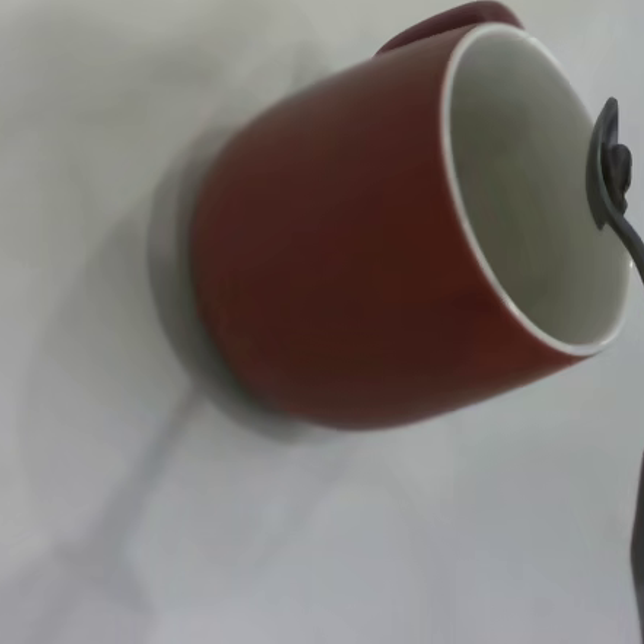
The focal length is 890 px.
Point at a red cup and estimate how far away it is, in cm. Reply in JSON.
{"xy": [404, 261], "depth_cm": 18.8}
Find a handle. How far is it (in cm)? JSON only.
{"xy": [481, 10], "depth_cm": 25.1}
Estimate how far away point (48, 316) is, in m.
0.206
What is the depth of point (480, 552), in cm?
30.1
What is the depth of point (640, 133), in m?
0.505
